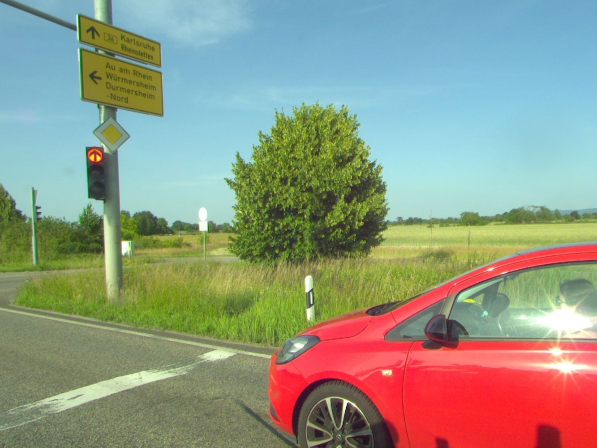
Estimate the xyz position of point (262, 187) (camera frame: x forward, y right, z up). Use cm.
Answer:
(1777, -140, 137)

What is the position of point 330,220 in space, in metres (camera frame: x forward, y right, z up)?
(17.06, 1.27, 0.14)

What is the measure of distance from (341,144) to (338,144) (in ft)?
0.43

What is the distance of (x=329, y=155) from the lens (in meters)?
17.4

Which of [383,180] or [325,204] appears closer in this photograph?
[325,204]

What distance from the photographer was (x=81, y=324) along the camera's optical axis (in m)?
8.34

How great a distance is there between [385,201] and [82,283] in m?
12.4

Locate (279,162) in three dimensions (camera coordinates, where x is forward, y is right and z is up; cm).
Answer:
(1787, -74, 235)

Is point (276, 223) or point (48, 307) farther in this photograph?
point (276, 223)

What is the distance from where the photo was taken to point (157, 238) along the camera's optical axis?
236 ft

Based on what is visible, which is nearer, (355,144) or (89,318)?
(89,318)

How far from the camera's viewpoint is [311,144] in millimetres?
17833

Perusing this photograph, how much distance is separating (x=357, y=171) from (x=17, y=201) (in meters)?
37.0

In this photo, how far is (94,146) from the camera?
10289 millimetres

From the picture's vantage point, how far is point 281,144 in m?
18.5

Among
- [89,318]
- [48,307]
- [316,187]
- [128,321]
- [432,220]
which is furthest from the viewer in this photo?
[432,220]

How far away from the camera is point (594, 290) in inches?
87.7

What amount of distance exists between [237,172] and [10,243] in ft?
60.0

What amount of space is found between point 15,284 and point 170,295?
9651 mm

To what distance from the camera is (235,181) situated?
64.1 ft

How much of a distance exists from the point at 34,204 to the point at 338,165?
16.7m

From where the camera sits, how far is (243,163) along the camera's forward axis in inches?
748

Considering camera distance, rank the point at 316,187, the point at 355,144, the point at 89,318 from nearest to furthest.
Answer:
the point at 89,318, the point at 316,187, the point at 355,144
